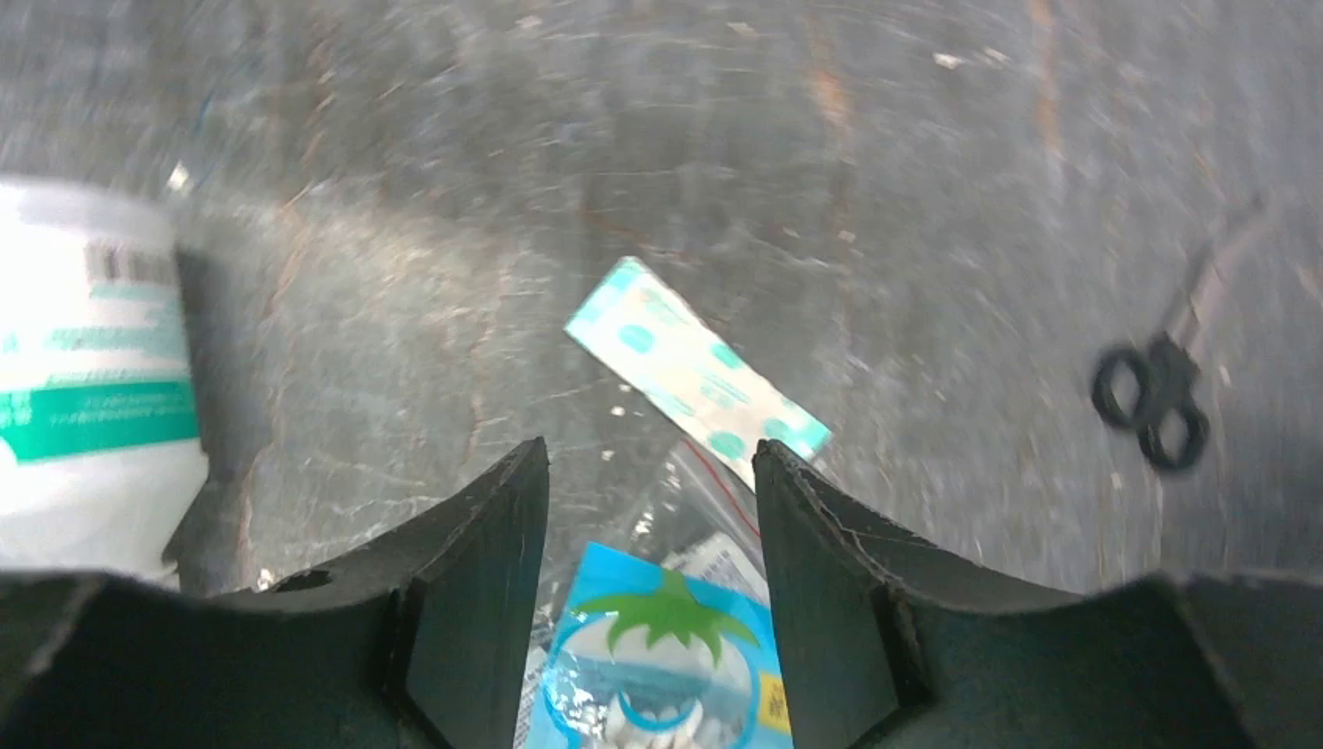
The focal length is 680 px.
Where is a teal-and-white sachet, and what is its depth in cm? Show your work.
Position in the image: (635, 326)
Endpoints: (668, 416), (727, 345)
Apparent span = √((727 - 668)² + (416 - 345)²) = 92 px
Real span ≈ 3.0 cm
Distance from the camera = focal length × real span / apparent span = 680 × 3.0 / 92 = 22.2 cm
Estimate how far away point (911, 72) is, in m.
0.250
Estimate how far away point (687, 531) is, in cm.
21.0
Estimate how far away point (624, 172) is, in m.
0.212
